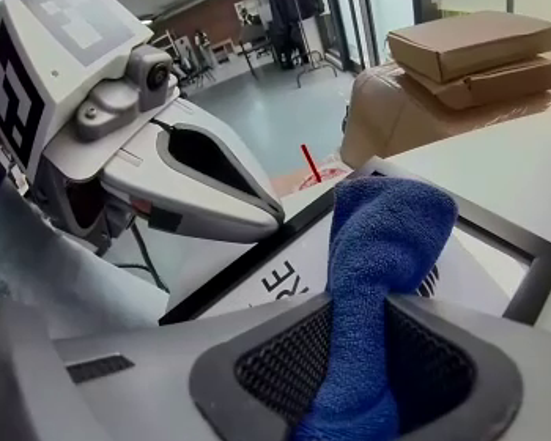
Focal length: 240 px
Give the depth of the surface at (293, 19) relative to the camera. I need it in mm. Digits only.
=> 2101
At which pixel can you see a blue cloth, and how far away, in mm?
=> (369, 274), 99 mm
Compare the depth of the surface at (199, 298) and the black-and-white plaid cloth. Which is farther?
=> Black-and-white plaid cloth not visible.
